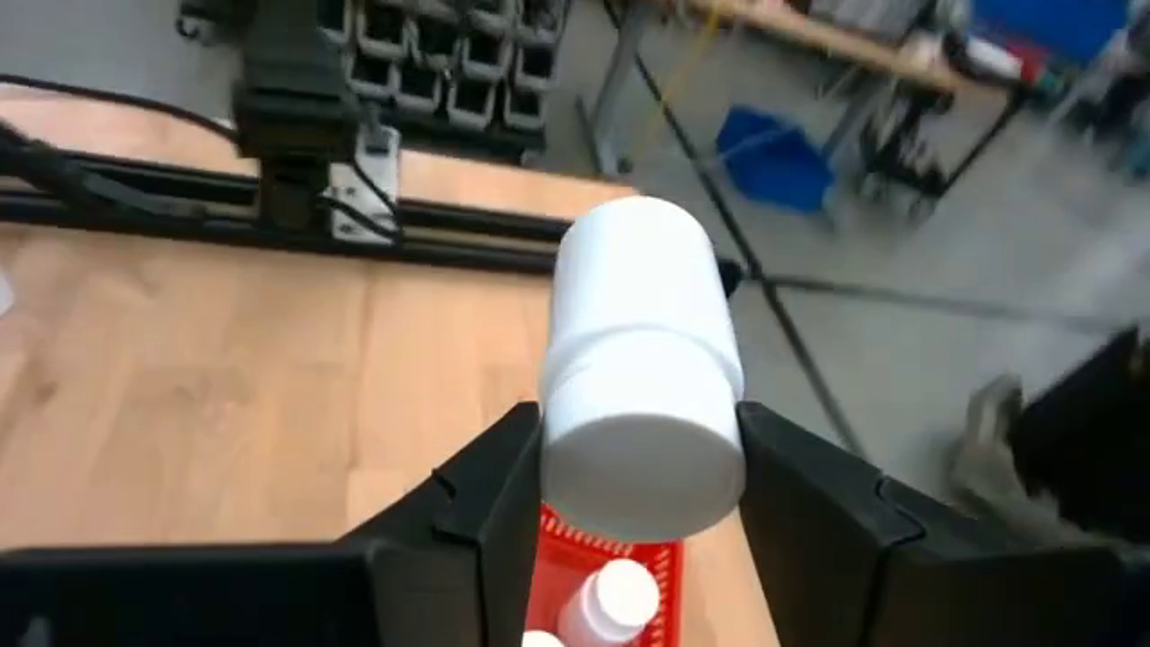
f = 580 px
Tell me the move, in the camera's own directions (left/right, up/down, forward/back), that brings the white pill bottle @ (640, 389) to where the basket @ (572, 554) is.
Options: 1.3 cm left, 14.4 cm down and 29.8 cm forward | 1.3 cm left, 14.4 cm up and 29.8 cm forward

1.3 cm left, 14.4 cm down and 29.8 cm forward

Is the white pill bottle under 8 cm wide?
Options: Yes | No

Yes

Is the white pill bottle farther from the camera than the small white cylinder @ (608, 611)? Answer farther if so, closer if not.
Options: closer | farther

closer

